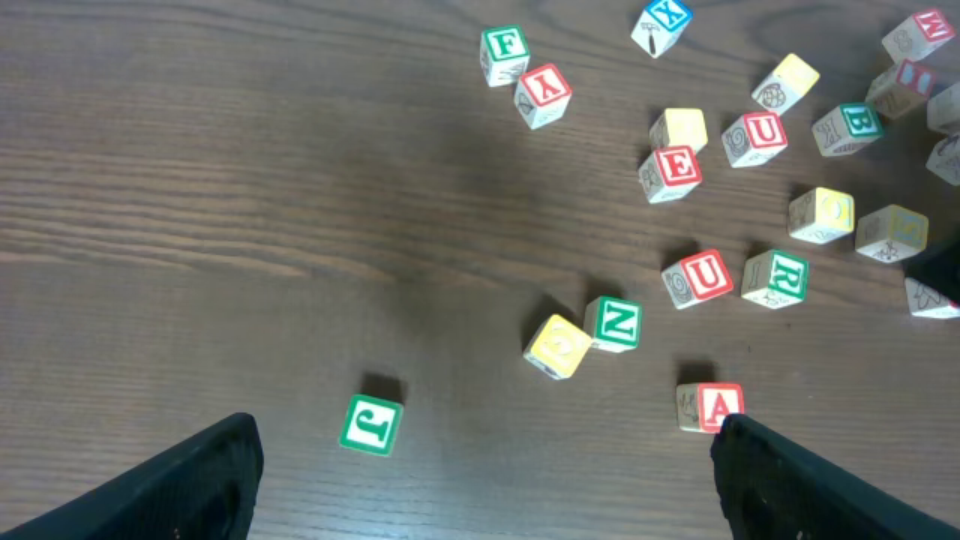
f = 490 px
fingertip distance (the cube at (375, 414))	8.2 in
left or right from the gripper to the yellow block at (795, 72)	right
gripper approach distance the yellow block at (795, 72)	13.6 in
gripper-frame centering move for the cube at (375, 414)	left 2.5 in, then down 5.1 in
